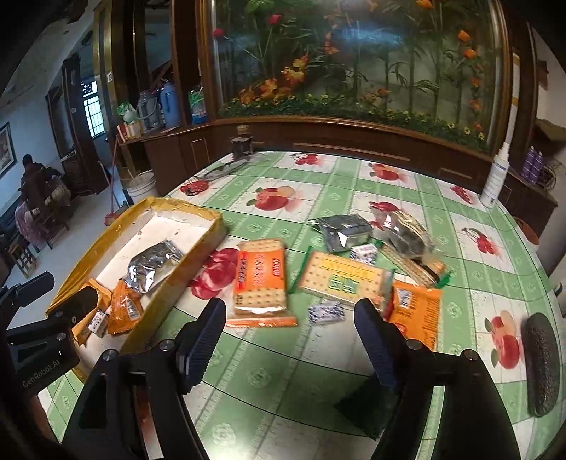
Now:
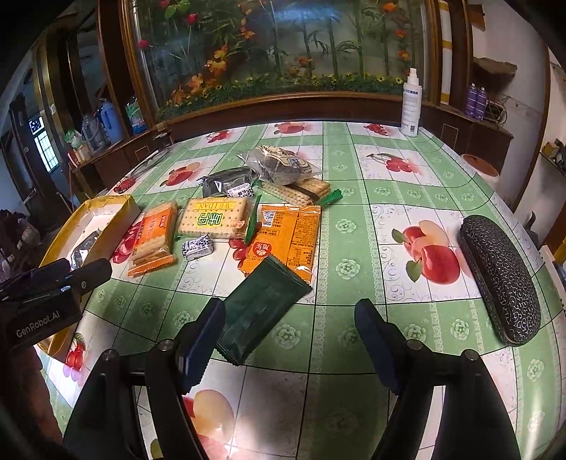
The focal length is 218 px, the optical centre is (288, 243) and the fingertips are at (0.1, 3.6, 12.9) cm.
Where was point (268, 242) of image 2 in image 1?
[404, 324]
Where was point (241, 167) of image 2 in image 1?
[354, 216]
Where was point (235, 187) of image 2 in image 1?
[360, 246]
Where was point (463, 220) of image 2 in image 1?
[529, 314]
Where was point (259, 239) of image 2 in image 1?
[395, 319]
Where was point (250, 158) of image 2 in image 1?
[389, 223]
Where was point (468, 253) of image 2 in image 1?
[526, 343]
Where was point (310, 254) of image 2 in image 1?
[434, 339]
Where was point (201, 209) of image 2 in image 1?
[332, 269]
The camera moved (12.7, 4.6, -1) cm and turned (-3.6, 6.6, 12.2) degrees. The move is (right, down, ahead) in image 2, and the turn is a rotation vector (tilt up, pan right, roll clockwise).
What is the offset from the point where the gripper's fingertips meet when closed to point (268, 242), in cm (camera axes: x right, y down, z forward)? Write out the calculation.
Match in image 1: (404, 324)
Lens distortion: too large to triangulate
Depth: about 21.1 cm
Right of the camera = (x - centre x) * depth / focal length = (268 - 288) * 21.1 / 218 = -1.9 cm
Down from the camera = (y - centre y) * depth / focal length = (242 - 243) * 21.1 / 218 = -0.1 cm
From the fingertips = (right, down, depth) - fingertips = (-1.9, -0.1, 21.1) - (0.1, 3.6, 12.9) = (-2.0, -3.7, 8.2) cm
Is that point where the fingertips would close? no
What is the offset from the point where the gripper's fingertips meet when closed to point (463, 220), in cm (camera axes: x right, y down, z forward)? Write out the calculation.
Match in image 1: (529, 314)
Lens distortion: too large to triangulate
Depth: about 18.4 cm
Right of the camera: about 19.5 cm
Down from the camera: about -2.6 cm
From the fingertips = (right, down, depth) - fingertips = (19.5, -2.6, 18.4) - (0.1, 3.6, 12.9) = (19.4, -6.2, 5.5) cm
Is that point where the fingertips would close? no
